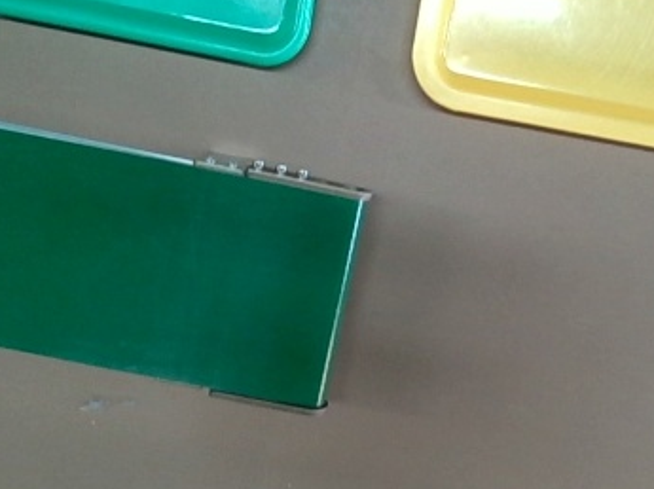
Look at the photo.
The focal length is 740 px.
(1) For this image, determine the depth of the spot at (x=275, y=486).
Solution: 60.3 centimetres
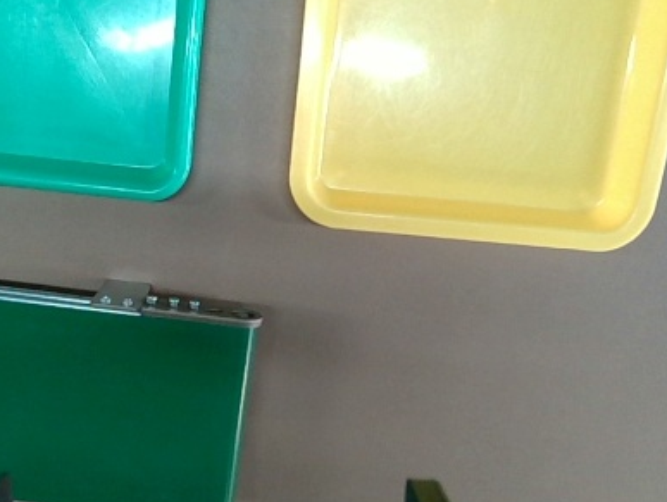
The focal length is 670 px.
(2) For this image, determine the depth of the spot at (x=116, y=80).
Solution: 46.5 centimetres
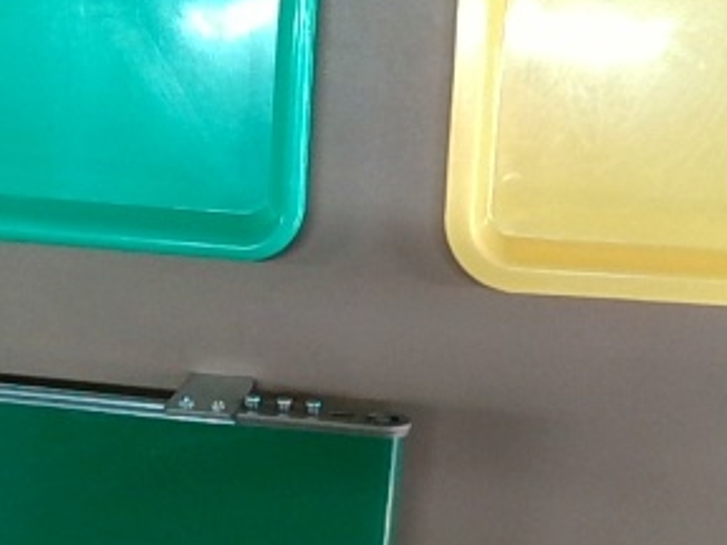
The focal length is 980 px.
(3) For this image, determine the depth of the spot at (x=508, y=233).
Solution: 50.7 centimetres
